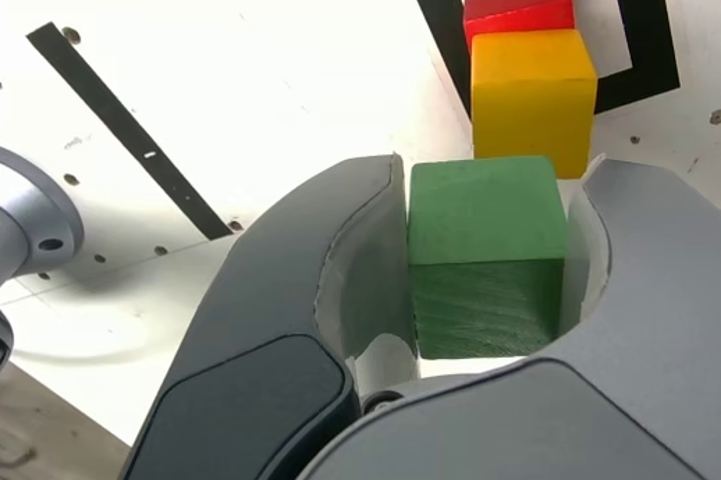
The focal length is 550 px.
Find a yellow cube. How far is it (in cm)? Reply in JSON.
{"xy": [533, 75], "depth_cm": 17.5}
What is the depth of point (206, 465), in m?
0.062
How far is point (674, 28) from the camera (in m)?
0.235
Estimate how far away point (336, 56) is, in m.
0.262
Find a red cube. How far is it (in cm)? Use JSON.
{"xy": [526, 2], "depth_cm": 20.3}
